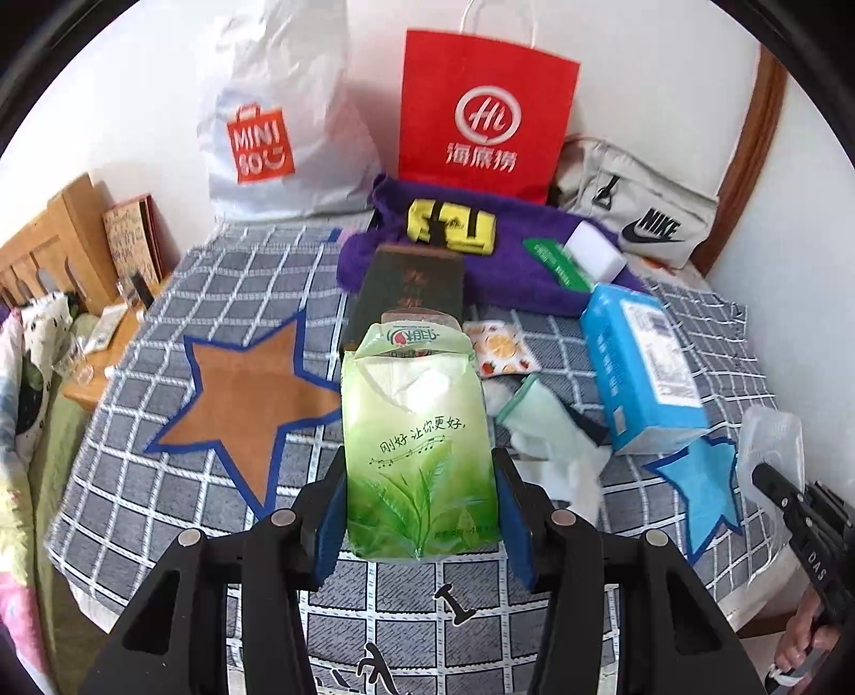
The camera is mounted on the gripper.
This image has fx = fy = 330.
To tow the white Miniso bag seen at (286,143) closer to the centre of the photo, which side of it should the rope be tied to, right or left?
Right
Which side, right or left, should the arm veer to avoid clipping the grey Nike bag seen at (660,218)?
Left
